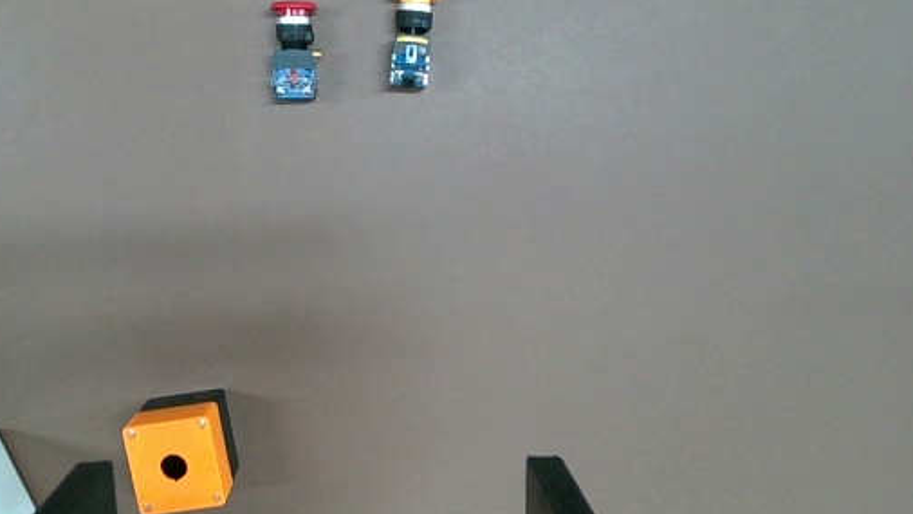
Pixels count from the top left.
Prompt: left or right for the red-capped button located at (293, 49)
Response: In the photo, the red-capped button located at (293, 49) is found to the left of the gripper.

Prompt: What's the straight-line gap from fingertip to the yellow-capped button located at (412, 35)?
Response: Right now, the yellow-capped button located at (412, 35) is 44.6 centimetres from the gripper tips.

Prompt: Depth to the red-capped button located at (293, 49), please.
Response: The range from the camera to the red-capped button located at (293, 49) is 56.0 centimetres.

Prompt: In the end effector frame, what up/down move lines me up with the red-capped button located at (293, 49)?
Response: In the wrist camera image, the vertical offset of the red-capped button located at (293, 49) from the gripper's pointing line is 14.7 centimetres up.

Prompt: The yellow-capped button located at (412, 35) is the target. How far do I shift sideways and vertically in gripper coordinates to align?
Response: The alignment correction needed for the yellow-capped button located at (412, 35) in the tool frame is 5.1 centimetres right and 15.8 centimetres up.

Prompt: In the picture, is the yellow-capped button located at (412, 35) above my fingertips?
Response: Yes.

